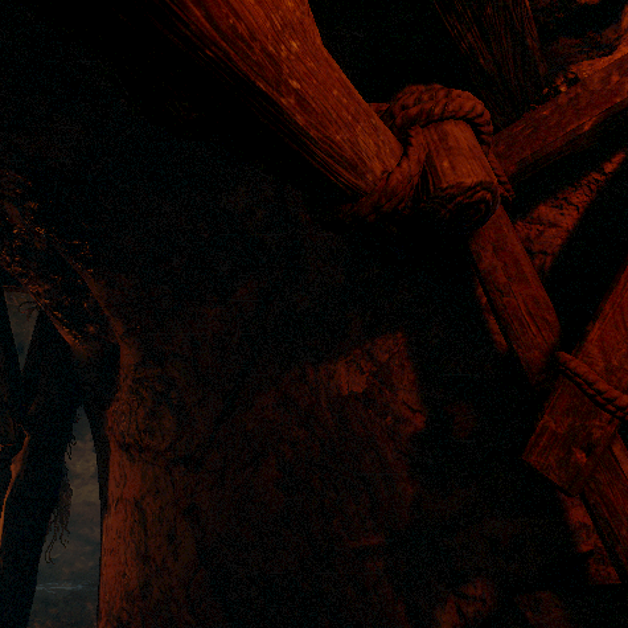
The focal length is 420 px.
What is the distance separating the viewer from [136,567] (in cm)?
320

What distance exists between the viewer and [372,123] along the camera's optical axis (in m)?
1.29

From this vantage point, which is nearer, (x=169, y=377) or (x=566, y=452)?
(x=566, y=452)

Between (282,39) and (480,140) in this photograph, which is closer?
(282,39)

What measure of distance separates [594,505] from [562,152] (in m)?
1.31

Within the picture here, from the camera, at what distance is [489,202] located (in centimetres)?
148

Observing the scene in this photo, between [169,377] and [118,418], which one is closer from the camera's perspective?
[169,377]

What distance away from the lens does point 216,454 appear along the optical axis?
2.99 meters

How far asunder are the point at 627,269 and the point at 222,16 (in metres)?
1.28

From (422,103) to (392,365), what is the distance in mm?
1274

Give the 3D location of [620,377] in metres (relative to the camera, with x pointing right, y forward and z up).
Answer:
(0.88, 1.16, -0.18)

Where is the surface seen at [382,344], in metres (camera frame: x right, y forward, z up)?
(0.38, 2.26, -0.16)

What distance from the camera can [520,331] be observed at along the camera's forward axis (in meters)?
1.50

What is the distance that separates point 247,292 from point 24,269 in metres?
2.13

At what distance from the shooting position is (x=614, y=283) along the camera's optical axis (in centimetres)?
123

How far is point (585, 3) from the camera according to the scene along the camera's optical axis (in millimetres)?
1380

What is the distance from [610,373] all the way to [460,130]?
0.97 metres

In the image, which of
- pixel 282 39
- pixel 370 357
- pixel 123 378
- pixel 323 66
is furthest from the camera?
pixel 123 378

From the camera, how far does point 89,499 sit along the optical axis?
9.19 meters

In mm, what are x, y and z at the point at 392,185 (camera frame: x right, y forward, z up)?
(263, 1367, 426)

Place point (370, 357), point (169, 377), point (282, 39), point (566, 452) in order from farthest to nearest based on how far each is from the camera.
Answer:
point (169, 377)
point (370, 357)
point (566, 452)
point (282, 39)

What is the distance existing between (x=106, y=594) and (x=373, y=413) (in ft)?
9.03

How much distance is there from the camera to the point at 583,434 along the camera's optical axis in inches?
46.8
